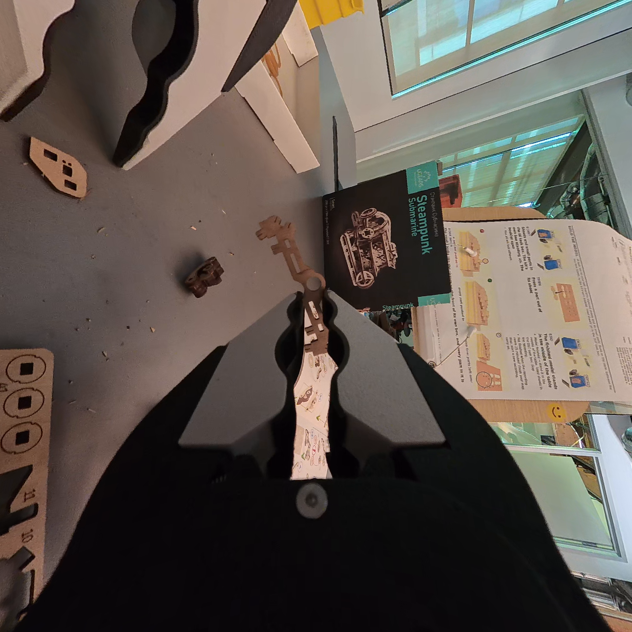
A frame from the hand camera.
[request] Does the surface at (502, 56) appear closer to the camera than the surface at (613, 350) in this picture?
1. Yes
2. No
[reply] 2
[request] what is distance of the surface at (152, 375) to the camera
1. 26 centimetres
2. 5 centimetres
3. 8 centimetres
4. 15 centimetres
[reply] 4
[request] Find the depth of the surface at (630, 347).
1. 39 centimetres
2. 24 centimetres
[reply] 1
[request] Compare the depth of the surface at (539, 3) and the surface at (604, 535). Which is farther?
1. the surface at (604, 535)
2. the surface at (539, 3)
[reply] 1
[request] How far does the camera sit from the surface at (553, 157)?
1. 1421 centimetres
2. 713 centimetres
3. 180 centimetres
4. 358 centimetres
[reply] 4
